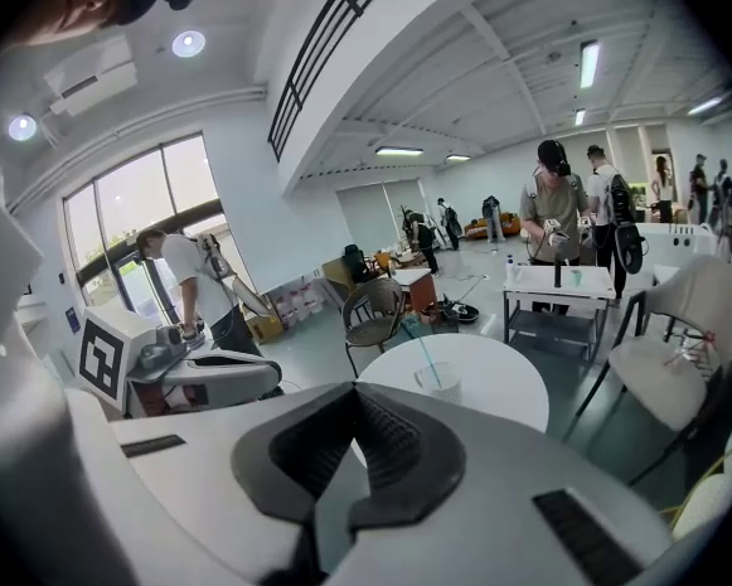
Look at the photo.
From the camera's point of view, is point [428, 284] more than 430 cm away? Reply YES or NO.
NO
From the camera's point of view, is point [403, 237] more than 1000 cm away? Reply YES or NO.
NO
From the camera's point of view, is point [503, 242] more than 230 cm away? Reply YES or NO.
YES
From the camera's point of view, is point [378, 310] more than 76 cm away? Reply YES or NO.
YES
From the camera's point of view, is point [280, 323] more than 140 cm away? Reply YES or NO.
YES
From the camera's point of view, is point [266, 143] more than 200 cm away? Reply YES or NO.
YES
